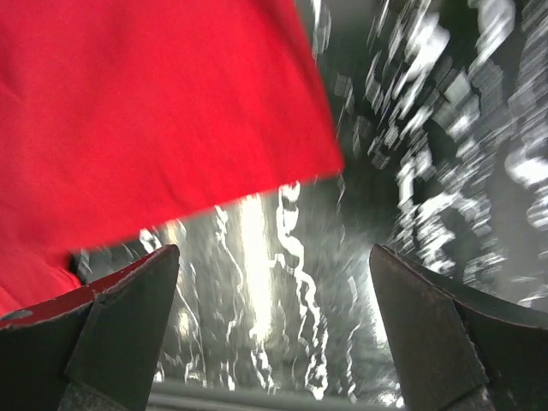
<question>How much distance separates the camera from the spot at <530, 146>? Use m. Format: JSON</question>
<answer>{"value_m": 0.273}</answer>
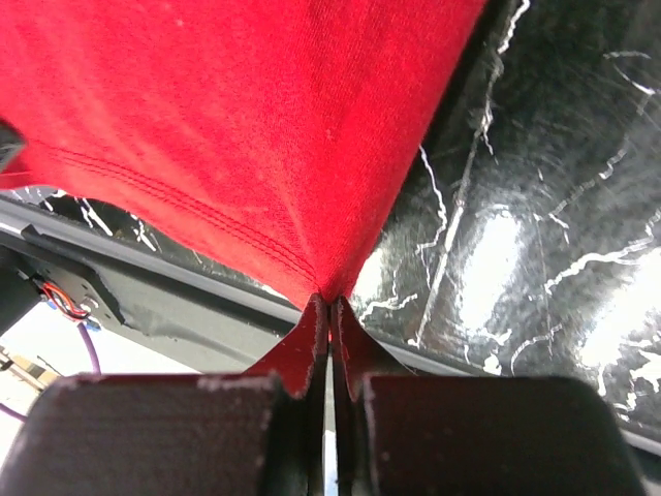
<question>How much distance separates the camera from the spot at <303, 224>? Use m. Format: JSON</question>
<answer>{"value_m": 0.139}</answer>
